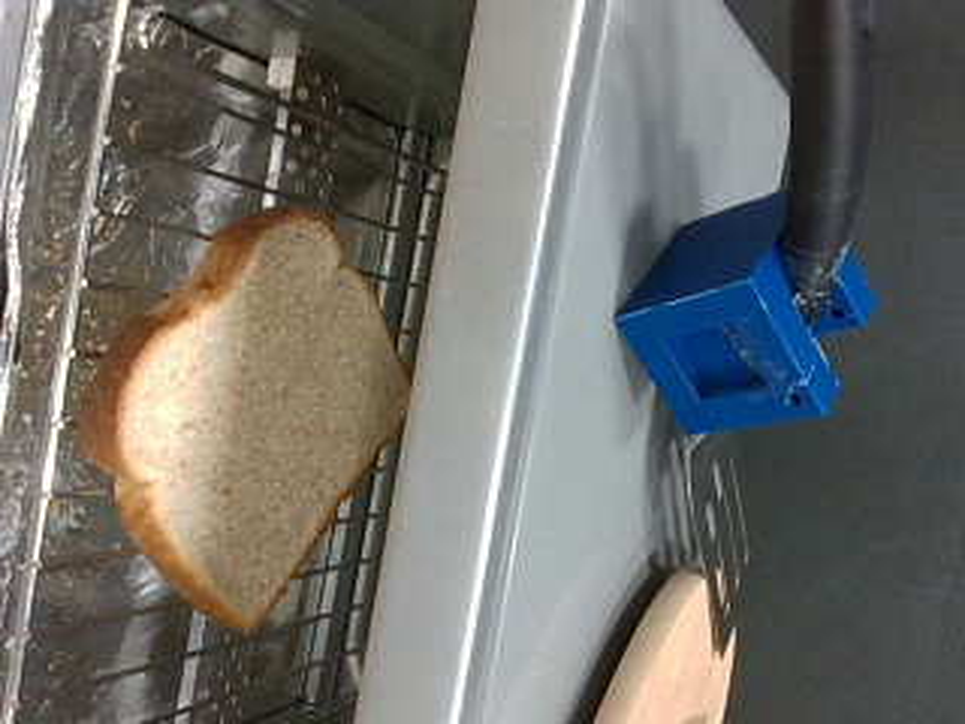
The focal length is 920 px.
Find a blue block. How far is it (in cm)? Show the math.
Location: (713, 324)
Edges: (636, 349), (795, 305)
Size in pixels = √((795 - 636)² + (349 - 305)²) = 165 px
Physical size ≈ 4.1 cm
Distance = focal length × physical size / size in pixels = 920 × 4.1 / 165 = 22.9 cm
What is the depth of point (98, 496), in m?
0.322
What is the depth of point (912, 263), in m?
0.473
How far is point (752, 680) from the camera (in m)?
0.494
